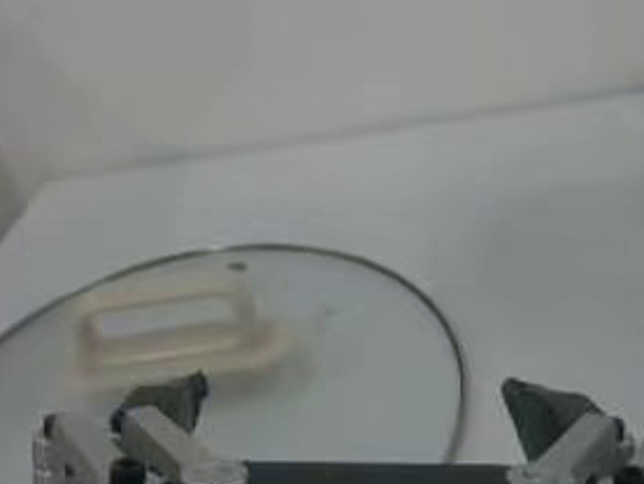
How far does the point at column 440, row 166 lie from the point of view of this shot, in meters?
roughly 0.590 m

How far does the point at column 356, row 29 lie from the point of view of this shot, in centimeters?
roughly 62.9 cm

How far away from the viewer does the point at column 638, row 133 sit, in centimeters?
roughly 58.2 cm

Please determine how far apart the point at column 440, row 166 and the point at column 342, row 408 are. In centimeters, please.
roughly 26.4 cm

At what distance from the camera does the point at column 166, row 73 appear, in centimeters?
roughly 65.2 cm

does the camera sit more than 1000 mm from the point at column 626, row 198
no

